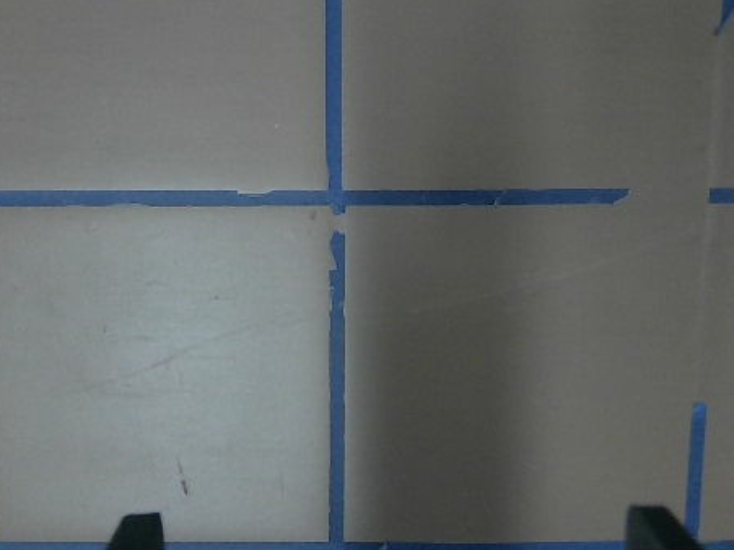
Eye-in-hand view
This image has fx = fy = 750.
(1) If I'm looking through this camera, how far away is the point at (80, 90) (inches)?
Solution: Roughly 18.2in.
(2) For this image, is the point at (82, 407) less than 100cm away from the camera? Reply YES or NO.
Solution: YES
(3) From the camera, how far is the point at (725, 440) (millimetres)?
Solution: 518mm, roughly.
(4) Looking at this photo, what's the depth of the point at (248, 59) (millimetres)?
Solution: Somewhere near 463mm.
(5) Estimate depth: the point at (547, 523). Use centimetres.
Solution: The depth is 52.3cm.
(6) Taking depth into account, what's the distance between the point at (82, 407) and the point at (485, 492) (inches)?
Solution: ~10.9in
